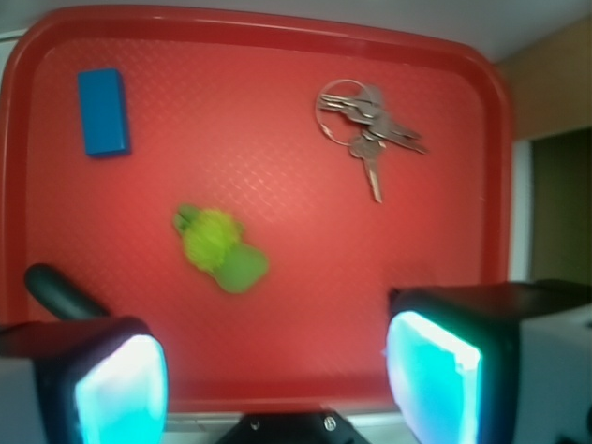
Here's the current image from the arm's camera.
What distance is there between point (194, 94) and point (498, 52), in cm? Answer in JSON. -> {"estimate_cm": 25.6}
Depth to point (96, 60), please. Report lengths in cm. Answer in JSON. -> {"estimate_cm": 21.5}
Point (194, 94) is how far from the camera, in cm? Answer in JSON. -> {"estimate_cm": 22.6}
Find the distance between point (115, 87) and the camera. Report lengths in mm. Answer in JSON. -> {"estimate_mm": 207}
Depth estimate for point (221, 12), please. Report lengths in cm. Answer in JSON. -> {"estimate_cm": 22.1}
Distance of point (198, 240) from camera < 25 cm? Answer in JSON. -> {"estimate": true}
